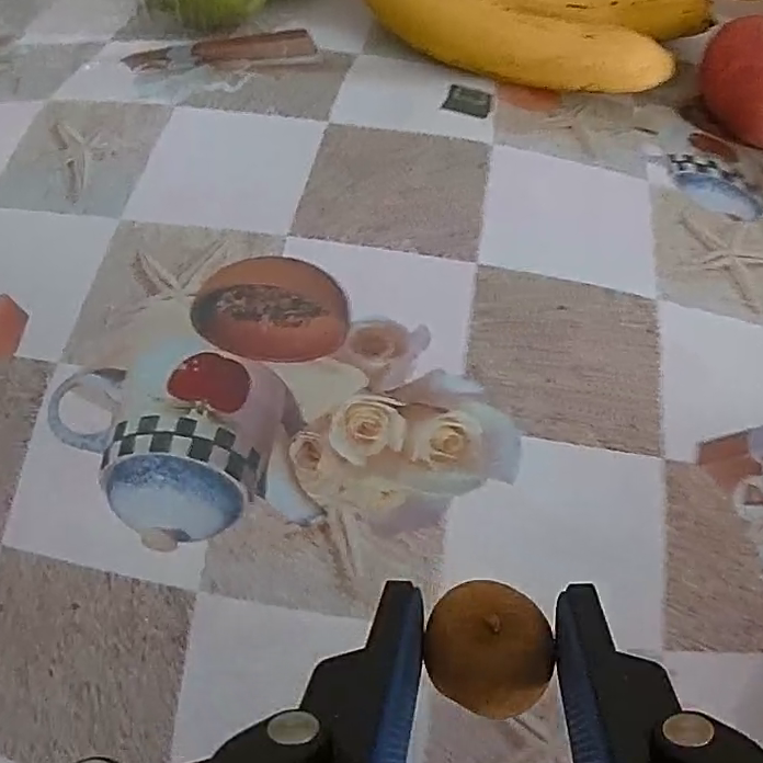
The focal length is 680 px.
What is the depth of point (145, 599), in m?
0.17
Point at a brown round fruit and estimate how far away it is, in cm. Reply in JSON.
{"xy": [490, 644], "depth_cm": 11.5}
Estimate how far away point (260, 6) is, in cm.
26.6
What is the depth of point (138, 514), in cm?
17.4
